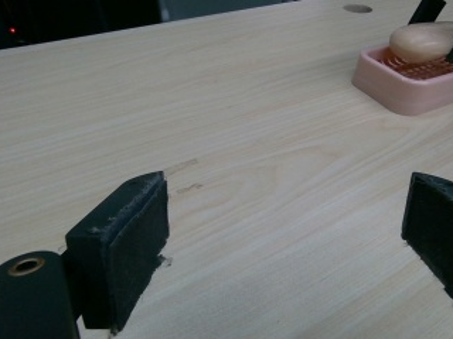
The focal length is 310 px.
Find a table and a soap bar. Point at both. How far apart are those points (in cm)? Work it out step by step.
Table: at (242, 141), depth ≈ 26.4 cm
Soap bar: at (426, 38), depth ≈ 29.0 cm
Difference in the image plane ≈ 20.1 cm
Depth difference = 29.0 - 26.4 = 2.6 cm
Distance = √(difference in the image plane² + depth difference²) = √(20.1² + 2.6²) = 20.3 cm
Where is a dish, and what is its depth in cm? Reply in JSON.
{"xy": [412, 88], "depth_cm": 28.0}
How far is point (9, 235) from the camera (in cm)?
19.5
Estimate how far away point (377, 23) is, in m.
0.470
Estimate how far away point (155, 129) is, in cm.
27.4
